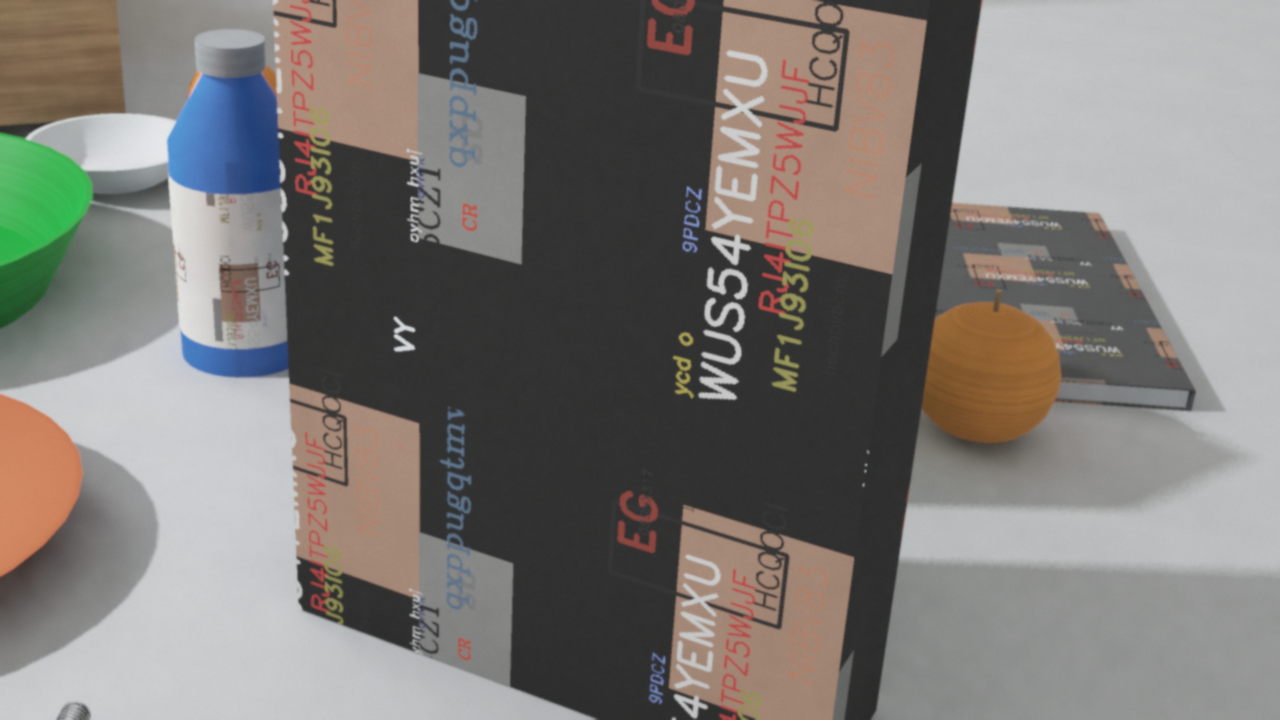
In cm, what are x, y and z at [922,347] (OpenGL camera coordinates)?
(8.6, 0.4, -51.5)

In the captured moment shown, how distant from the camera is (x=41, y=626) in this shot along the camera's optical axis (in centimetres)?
60.6

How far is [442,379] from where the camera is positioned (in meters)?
0.548

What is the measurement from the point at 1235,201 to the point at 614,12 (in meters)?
0.717

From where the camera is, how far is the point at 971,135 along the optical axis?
1161 millimetres

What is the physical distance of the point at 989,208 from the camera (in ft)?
3.292

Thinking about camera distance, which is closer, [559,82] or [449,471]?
[559,82]

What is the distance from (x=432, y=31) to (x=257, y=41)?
0.268m

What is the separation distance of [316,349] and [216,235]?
206mm

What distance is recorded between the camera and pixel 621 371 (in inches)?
20.27

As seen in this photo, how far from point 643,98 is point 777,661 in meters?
0.183

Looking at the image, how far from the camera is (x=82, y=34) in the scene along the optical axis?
103.6 cm

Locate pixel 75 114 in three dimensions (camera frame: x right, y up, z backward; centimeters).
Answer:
(-35.4, 15.4, -105.6)

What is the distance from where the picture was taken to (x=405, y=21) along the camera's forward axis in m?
0.501

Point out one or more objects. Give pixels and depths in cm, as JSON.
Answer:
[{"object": "bottle", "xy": [229, 212], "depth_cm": 74.7}]

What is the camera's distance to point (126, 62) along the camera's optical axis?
1200 mm

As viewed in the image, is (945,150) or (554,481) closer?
(945,150)
